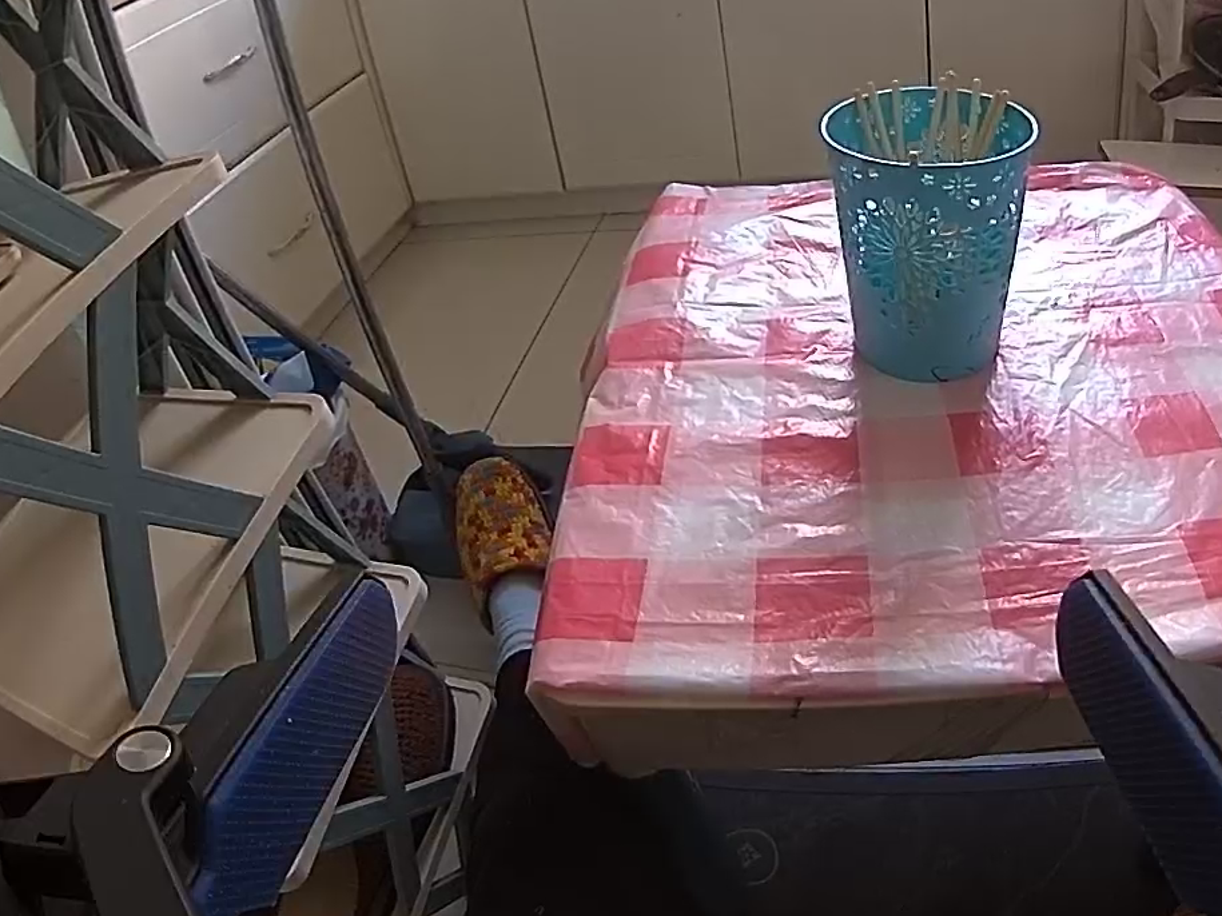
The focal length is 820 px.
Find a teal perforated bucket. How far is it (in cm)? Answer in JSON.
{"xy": [928, 242], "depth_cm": 45.3}
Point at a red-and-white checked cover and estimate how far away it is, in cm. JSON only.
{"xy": [968, 496], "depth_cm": 43.5}
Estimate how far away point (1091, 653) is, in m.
0.098
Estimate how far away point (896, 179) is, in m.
0.432
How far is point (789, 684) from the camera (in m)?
0.348
